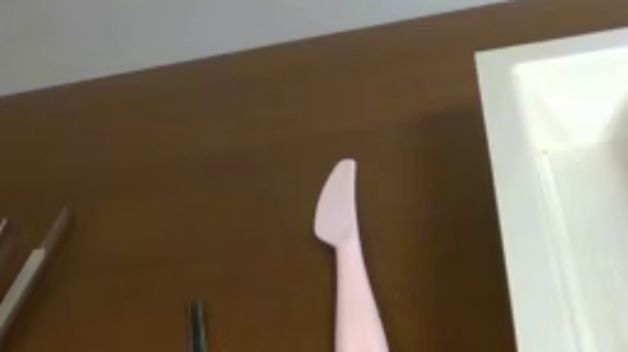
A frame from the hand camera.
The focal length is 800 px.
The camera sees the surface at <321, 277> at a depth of 372 millimetres.
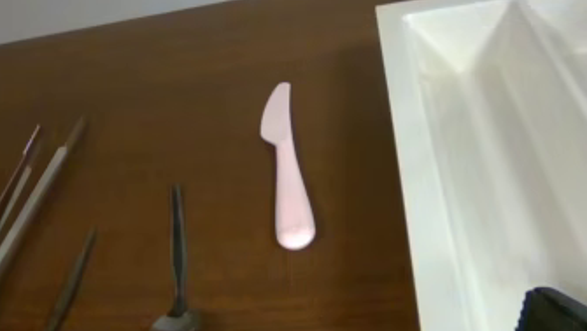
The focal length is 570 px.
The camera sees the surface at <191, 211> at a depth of 356 millimetres.
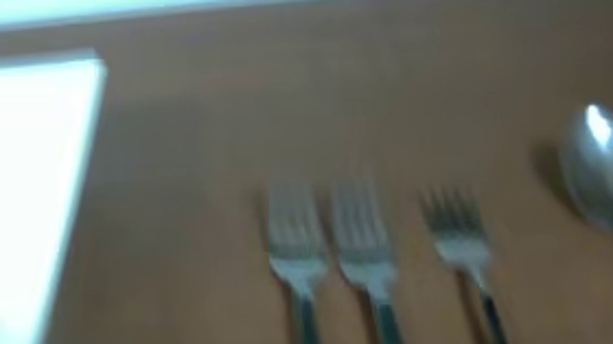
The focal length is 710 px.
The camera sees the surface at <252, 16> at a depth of 578 millimetres.
